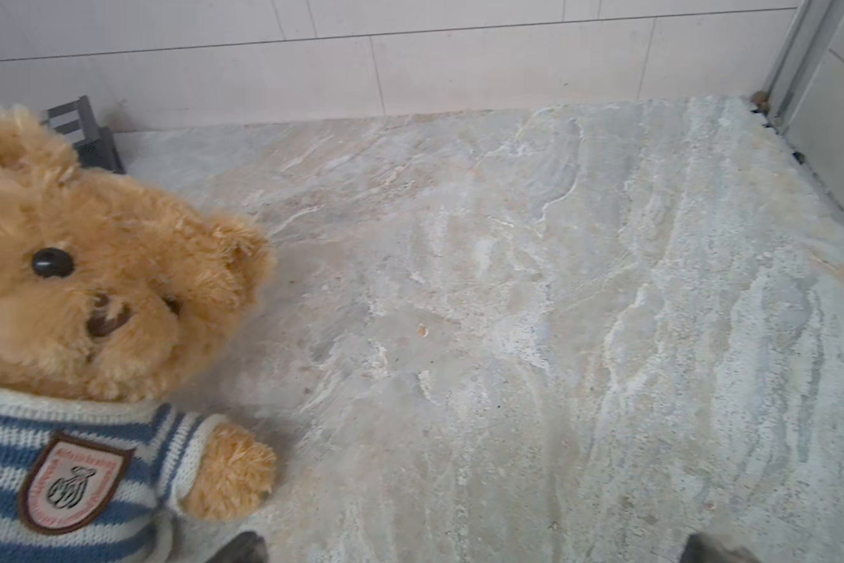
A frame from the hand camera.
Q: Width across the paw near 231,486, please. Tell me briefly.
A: The width of the paw near 231,486 is 0.038 meters.
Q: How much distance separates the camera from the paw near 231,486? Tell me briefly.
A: The paw near 231,486 has a depth from the camera of 0.228 meters.
